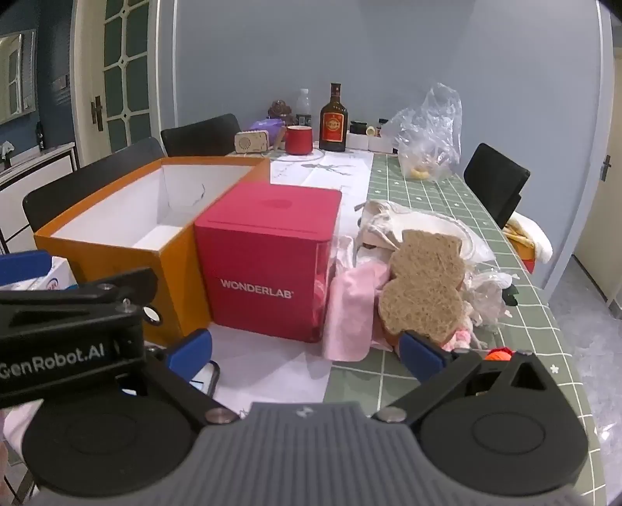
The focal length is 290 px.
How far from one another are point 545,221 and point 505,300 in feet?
4.115

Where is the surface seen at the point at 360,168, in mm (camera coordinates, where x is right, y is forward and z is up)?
(158, 803, 269)

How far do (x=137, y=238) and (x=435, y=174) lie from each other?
73.7 cm

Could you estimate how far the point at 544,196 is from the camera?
985 mm

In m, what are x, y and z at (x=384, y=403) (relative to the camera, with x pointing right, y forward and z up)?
(0.067, 0.224, -0.121)

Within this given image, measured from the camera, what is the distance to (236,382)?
0.778 feet

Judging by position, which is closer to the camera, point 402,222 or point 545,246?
point 402,222

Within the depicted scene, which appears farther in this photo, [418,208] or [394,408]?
[418,208]

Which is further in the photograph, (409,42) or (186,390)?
(409,42)

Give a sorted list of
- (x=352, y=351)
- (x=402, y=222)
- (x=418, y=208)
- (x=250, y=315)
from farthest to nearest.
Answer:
(x=418, y=208)
(x=402, y=222)
(x=250, y=315)
(x=352, y=351)

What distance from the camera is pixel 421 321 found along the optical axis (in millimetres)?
225

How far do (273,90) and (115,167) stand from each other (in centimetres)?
77.4

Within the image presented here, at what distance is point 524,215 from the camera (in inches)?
41.88

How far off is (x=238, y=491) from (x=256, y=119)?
128.8 centimetres

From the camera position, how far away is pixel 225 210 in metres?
0.255

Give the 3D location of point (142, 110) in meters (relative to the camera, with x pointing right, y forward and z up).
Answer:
(-0.940, 1.313, 0.869)

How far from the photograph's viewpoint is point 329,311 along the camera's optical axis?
0.863 ft

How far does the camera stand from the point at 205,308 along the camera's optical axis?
0.911ft

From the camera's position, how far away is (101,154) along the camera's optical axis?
5.046ft

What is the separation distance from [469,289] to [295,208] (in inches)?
7.80

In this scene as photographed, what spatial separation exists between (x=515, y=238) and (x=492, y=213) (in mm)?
308

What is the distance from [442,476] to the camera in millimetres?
37

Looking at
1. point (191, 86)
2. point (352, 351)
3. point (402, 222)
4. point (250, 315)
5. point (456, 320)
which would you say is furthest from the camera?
point (191, 86)
